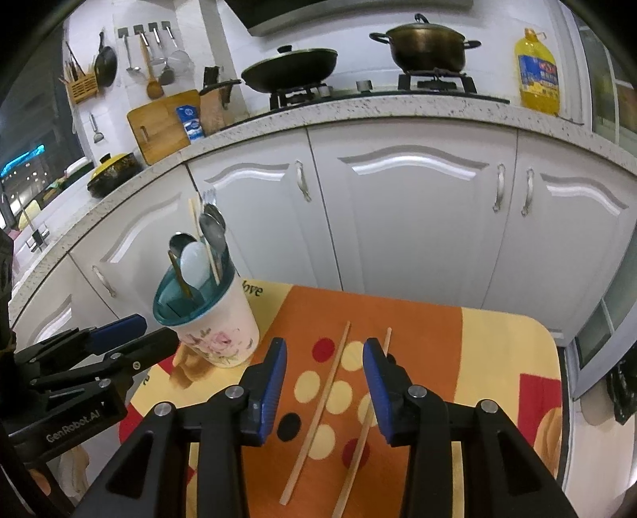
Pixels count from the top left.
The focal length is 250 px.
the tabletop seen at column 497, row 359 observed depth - 23.0 centimetres
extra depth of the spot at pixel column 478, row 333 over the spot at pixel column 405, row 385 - 17.9 centimetres
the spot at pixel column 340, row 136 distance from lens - 45.0 centimetres
